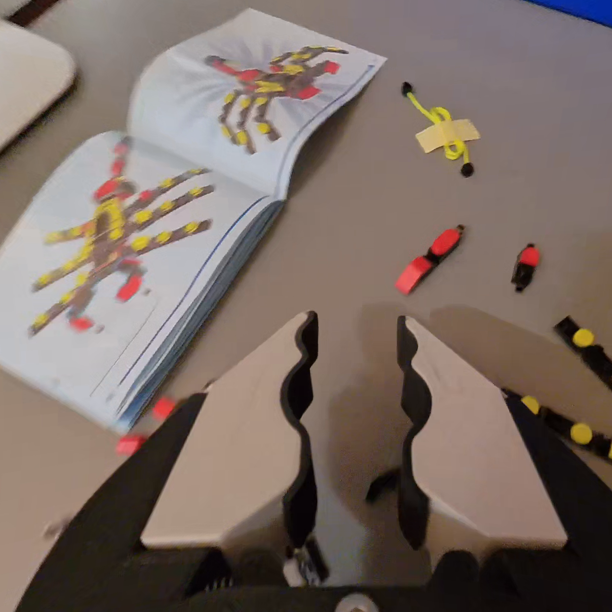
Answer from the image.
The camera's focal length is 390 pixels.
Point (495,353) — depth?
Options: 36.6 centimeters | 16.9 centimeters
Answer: 16.9 centimeters
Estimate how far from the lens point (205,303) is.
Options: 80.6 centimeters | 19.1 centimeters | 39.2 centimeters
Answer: 19.1 centimeters
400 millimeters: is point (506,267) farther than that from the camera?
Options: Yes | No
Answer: No
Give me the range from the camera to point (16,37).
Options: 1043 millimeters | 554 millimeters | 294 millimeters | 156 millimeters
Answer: 294 millimeters
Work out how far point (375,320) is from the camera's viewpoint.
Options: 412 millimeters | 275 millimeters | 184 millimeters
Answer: 184 millimeters
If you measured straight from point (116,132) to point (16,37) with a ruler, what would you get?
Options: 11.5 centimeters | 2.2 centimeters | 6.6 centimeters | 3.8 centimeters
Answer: 11.5 centimeters
